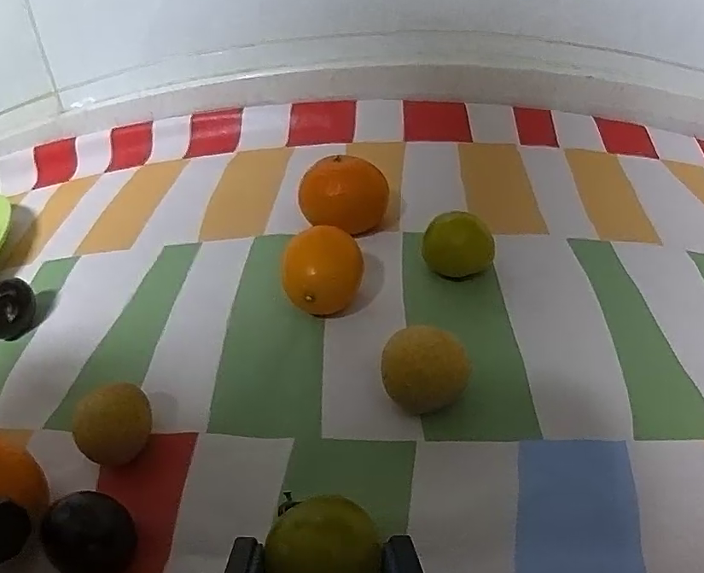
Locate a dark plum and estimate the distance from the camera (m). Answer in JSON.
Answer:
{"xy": [89, 533], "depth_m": 0.117}

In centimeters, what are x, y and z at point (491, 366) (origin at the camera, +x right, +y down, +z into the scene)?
(4.9, 2.7, 17.9)

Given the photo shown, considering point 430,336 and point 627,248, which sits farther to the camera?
point 627,248

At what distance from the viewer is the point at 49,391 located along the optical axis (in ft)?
0.60

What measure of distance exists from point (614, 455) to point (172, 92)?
1.159 feet

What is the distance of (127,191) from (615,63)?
0.35 metres

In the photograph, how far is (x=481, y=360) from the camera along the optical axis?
181 mm

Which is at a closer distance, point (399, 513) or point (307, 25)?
point (399, 513)

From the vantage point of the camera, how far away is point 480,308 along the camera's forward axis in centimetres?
20.3

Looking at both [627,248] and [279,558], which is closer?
[279,558]

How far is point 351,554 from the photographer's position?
0.10 meters

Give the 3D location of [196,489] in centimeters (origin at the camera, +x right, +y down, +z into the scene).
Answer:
(-4.7, 6.1, 14.6)

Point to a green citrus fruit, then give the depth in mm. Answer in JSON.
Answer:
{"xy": [323, 558], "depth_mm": 102}

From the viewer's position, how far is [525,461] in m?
0.15

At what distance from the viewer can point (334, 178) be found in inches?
9.24

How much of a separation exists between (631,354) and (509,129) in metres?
0.20

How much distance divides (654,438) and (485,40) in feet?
0.95

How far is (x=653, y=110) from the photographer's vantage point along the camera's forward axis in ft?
1.09

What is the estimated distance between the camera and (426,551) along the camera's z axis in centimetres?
12.7
